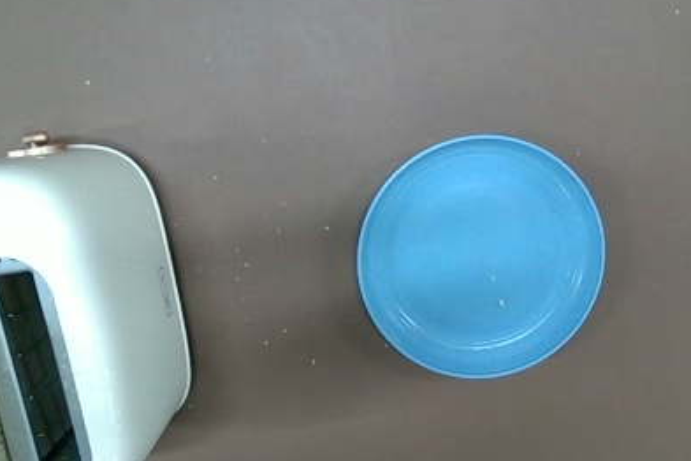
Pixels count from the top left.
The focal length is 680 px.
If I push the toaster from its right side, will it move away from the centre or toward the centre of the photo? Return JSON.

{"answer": "away from the centre"}

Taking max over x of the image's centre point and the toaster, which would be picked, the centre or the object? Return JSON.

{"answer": "the centre"}

